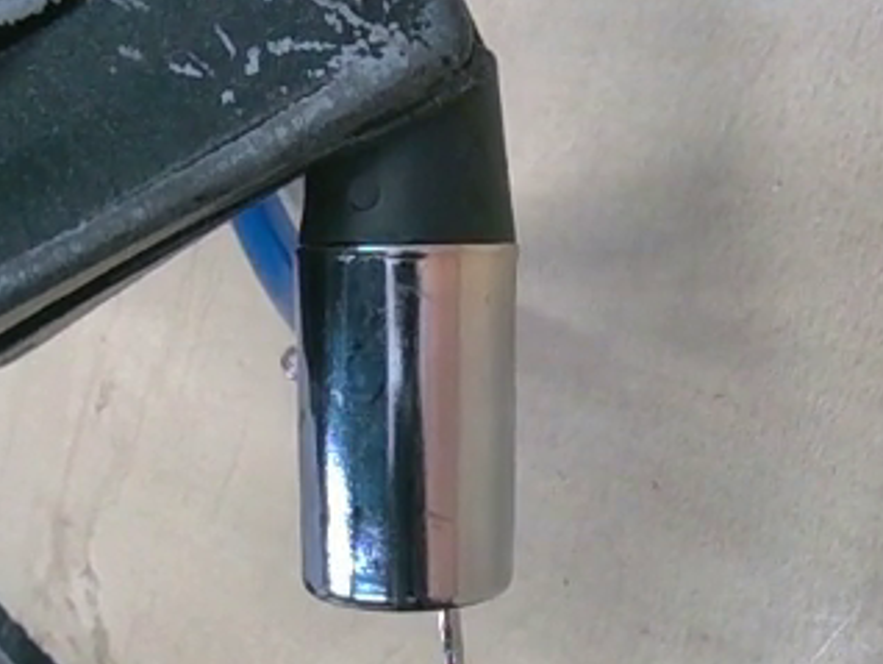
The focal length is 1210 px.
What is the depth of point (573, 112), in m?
0.215
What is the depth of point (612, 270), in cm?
21.0
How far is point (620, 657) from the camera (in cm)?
21.3
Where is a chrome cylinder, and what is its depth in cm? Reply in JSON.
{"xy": [406, 309], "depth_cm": 12.4}
